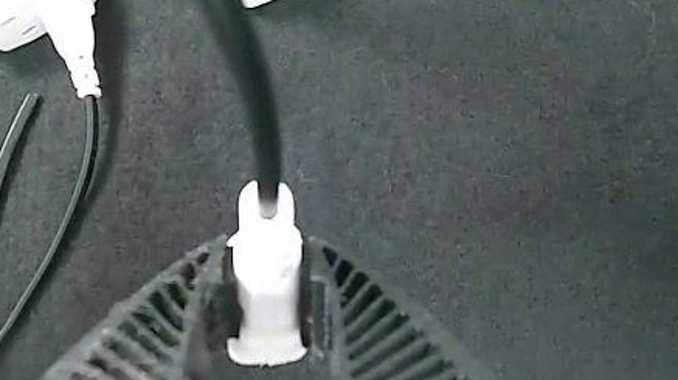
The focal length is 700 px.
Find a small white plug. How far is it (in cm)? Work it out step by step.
Position in the image: (267, 301)
Opposite edges: (235, 272), (300, 272)
Size in pixels = 300 - 235 = 65 px
Real size ≈ 1.2 cm
Distance from the camera = focal length · real size / size in pixels = 700 · 1.2 / 65 = 12.9 cm
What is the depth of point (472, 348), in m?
0.226
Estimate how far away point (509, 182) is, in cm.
23.7
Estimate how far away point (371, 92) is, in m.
0.253
